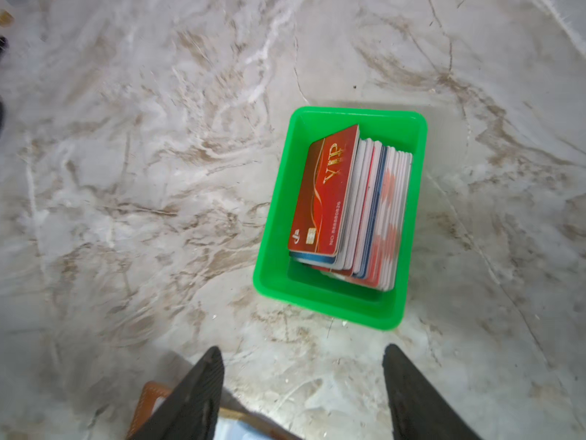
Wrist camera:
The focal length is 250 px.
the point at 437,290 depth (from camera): 170 millimetres
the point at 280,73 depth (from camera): 250 millimetres
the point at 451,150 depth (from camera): 187 millimetres
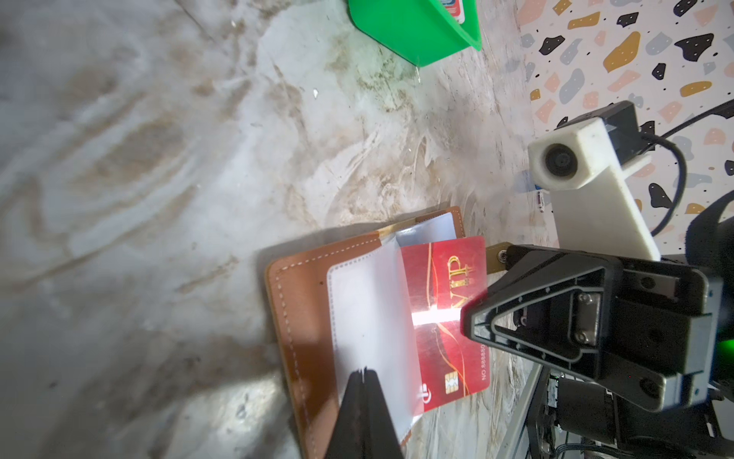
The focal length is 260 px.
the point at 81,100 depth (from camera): 62 millimetres
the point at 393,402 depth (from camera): 119 millimetres
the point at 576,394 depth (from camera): 333 millimetres
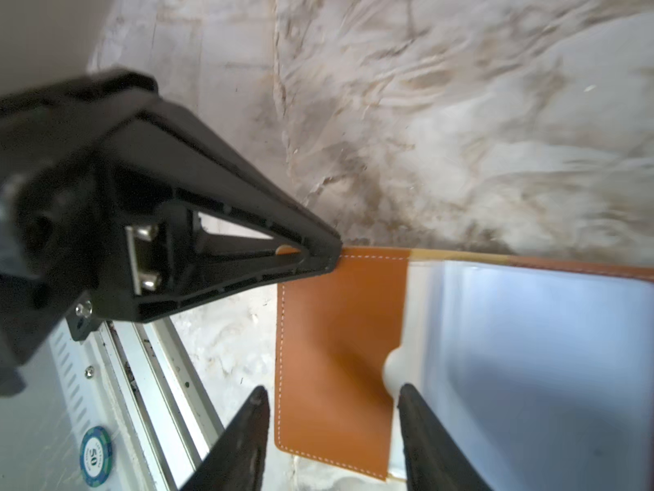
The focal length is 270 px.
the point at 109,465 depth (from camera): 217 millimetres
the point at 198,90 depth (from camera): 241 millimetres
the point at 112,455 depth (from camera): 219 millimetres
